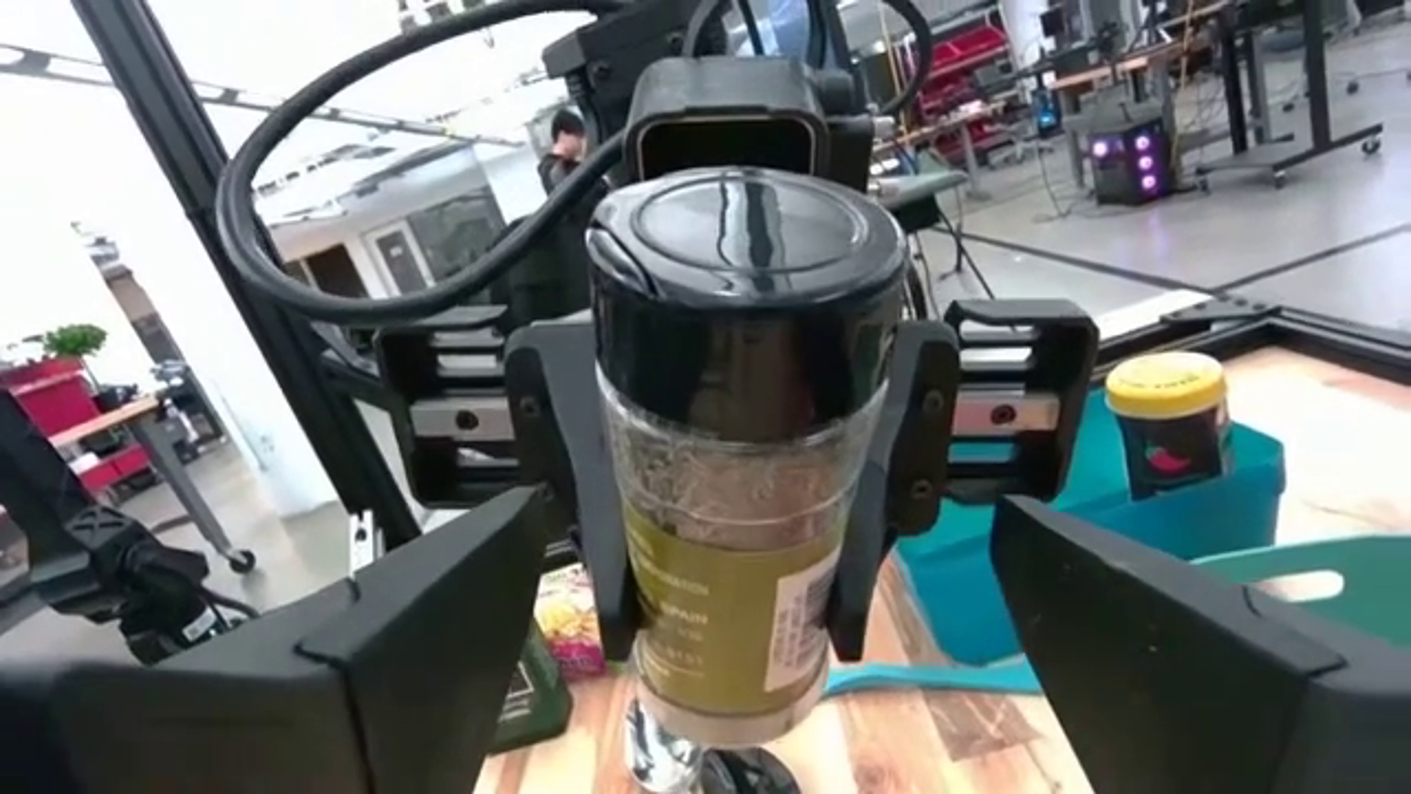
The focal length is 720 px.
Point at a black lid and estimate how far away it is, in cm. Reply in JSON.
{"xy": [746, 254], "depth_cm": 9.1}
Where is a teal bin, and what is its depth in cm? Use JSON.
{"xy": [1207, 519], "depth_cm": 33.5}
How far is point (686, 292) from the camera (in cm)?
8.5
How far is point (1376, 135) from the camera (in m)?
3.786
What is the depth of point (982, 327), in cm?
18.4
